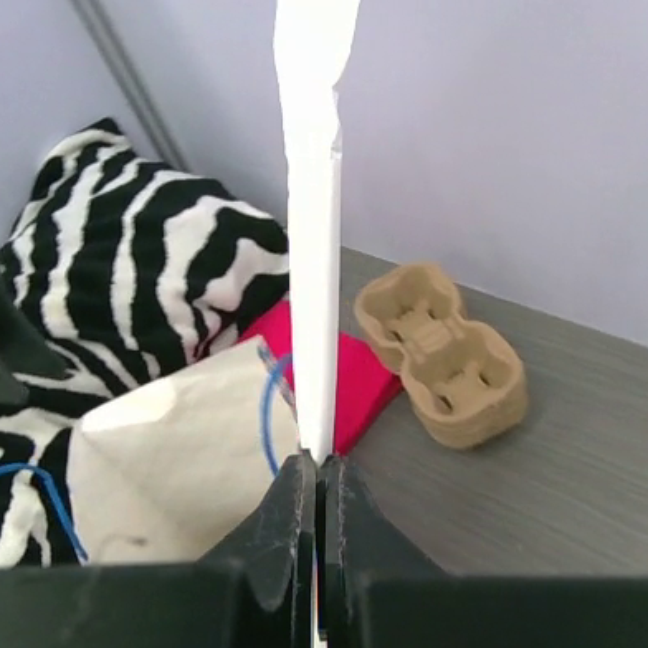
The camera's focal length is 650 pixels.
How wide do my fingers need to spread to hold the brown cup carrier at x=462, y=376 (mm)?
To fit around the brown cup carrier at x=462, y=376, the fingers should spread 100mm.

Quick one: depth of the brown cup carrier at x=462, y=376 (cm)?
The depth of the brown cup carrier at x=462, y=376 is 67.3cm.

